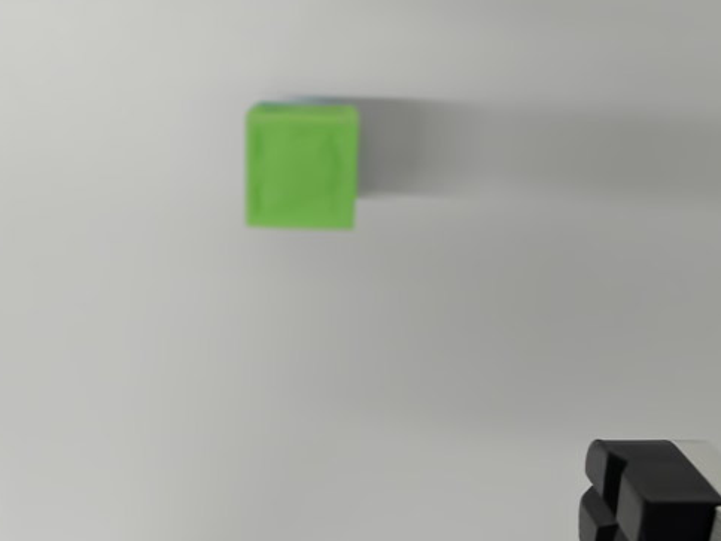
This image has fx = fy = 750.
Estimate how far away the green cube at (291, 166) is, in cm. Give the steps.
Physical size ≈ 5.2 cm
Edges: (248, 166), (356, 166)
Apparent size = 356 - 248 = 108 px
Depth = focal length * physical size / apparent size = 750 * 5.2 / 108 = 36.1 cm
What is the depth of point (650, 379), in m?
0.501
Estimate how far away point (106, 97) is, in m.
0.454
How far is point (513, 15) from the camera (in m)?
0.441
